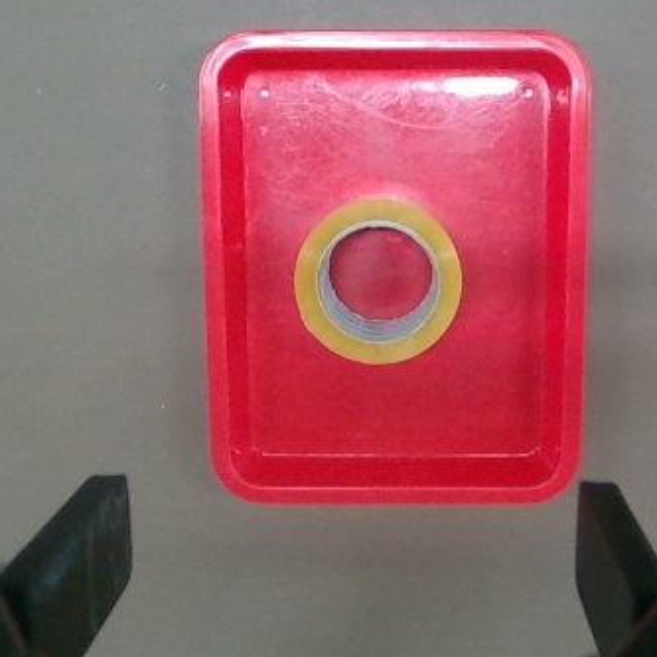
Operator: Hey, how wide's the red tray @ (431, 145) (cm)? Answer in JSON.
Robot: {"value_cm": 26.2}
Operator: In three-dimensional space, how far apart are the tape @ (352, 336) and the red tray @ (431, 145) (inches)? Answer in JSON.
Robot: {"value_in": 5.8}
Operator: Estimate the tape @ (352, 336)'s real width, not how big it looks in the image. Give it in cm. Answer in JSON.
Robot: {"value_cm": 11.0}
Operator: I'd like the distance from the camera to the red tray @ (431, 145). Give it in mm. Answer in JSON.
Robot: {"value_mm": 547}
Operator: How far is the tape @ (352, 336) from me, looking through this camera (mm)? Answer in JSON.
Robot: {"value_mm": 512}
